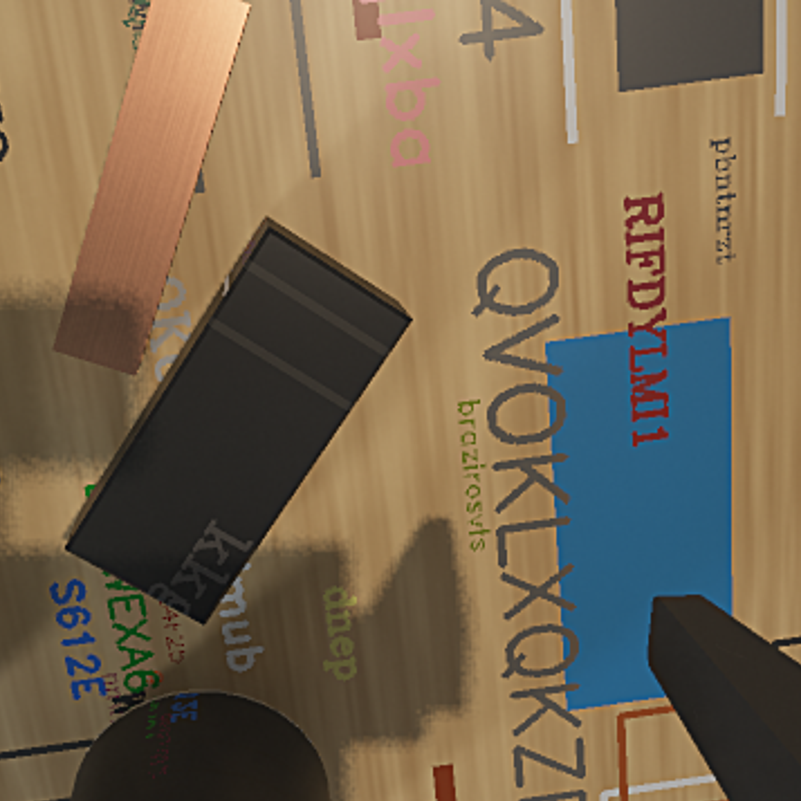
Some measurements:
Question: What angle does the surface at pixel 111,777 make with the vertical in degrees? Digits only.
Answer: 0

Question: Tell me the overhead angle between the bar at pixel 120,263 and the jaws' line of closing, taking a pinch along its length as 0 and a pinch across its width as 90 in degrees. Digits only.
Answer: 71

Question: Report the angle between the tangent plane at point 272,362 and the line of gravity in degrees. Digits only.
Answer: 90

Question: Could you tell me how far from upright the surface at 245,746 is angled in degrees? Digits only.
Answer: 0

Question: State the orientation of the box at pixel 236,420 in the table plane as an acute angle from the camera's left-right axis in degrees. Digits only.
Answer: 55

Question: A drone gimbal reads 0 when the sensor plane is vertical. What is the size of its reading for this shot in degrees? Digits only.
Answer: 72

